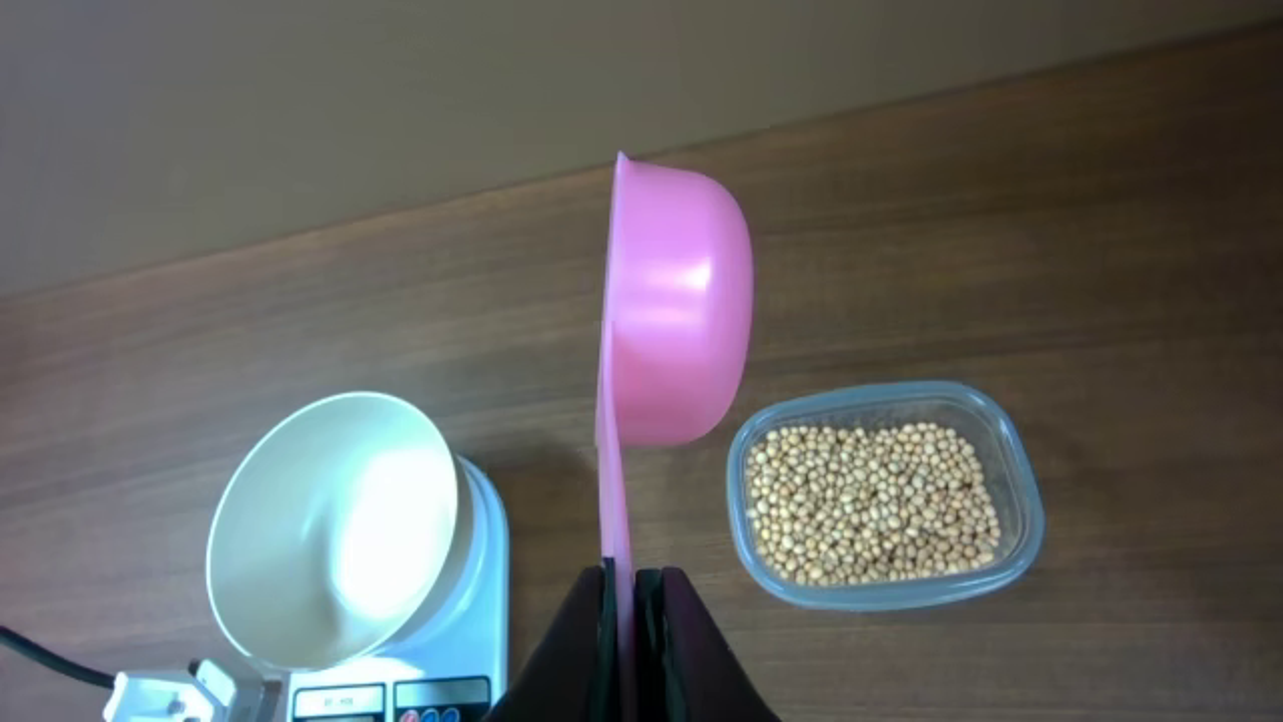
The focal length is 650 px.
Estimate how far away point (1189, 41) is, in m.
0.522
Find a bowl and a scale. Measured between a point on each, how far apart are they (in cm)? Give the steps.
Bowl: pixel (871, 408), depth ≈ 38.3 cm
Scale: pixel (438, 682), depth ≈ 41.3 cm
Gap in the image plane ≈ 31.9 cm
Depth gap = 41.3 - 38.3 = 3.0 cm
Straight-line distance = √(gap in the image plane² + depth gap²) = √(31.9² + 3.0²) = 32.0 cm
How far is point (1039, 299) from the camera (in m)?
0.456
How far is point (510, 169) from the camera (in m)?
0.605
